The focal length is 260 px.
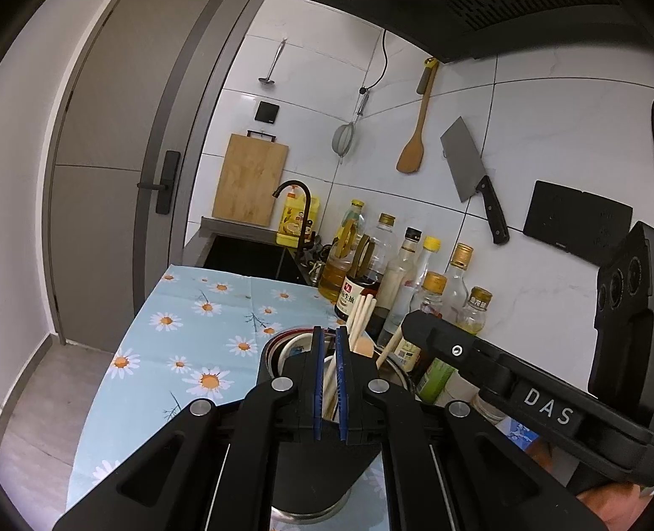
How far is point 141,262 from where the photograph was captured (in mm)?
1013

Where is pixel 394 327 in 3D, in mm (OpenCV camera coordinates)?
(128, 118, 476)

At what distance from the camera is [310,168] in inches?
43.06

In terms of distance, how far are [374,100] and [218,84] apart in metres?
0.66

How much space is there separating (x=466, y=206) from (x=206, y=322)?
0.52m

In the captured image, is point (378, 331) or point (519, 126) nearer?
point (519, 126)

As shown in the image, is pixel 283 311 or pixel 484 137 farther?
pixel 283 311

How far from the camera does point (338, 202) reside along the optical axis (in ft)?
3.40

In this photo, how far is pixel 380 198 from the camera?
2.415 feet

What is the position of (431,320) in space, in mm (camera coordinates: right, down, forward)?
(56, 29, 130)

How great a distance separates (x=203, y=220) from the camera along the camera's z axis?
1018 millimetres

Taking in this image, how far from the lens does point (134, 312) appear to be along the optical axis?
3.519ft

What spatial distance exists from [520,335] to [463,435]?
346mm

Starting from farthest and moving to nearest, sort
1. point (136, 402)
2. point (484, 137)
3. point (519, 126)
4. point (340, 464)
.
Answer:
point (484, 137), point (519, 126), point (136, 402), point (340, 464)

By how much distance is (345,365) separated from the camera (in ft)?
0.29

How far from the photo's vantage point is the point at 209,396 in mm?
276

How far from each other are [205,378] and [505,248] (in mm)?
486

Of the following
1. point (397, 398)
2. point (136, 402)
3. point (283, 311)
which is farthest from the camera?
point (283, 311)

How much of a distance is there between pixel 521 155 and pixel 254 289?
2.069 feet

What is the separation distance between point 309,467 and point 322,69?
1.29m

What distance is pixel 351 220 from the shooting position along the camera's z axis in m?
0.65

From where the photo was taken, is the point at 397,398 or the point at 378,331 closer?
the point at 397,398

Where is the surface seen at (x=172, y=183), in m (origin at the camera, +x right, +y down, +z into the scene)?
(-0.667, -0.356, 0.941)
